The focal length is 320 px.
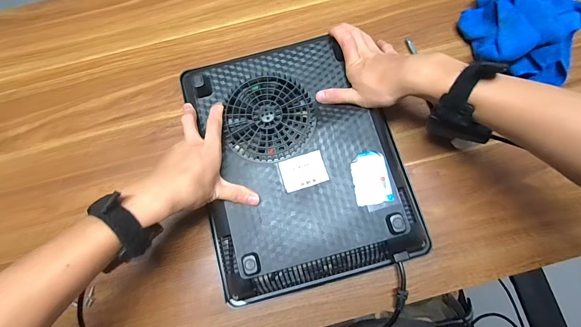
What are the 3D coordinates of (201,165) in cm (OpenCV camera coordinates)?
(-9.7, 0.2, 34.6)

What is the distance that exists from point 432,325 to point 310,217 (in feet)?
1.120

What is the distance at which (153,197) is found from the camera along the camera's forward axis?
292mm

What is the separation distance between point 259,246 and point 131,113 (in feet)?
0.920

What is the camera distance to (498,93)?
298mm

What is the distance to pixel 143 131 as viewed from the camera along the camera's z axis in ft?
1.540

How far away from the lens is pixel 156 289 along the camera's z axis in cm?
42.4

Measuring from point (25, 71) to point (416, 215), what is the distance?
0.615 metres

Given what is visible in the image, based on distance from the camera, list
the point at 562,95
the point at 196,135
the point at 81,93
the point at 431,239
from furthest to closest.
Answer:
the point at 81,93
the point at 431,239
the point at 196,135
the point at 562,95

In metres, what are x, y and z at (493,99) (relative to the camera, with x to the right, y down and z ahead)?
(0.192, -0.061, 0.299)

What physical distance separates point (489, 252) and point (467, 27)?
0.326 m

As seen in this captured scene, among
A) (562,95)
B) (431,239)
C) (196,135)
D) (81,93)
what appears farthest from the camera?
(81,93)

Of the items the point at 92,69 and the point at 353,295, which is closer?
the point at 353,295

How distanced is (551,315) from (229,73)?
618mm

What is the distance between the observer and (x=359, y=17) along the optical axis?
0.504 meters

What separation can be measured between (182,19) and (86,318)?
45.5 centimetres

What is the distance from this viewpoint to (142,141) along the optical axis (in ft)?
1.533

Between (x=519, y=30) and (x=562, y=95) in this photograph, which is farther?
(x=519, y=30)

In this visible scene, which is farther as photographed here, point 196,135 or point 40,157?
point 40,157

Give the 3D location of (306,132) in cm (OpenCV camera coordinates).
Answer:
(2.1, -4.0, 41.5)

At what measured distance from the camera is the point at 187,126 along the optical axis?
1.285ft

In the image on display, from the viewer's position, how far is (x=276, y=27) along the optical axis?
0.503 m

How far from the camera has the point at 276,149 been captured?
41.3 cm
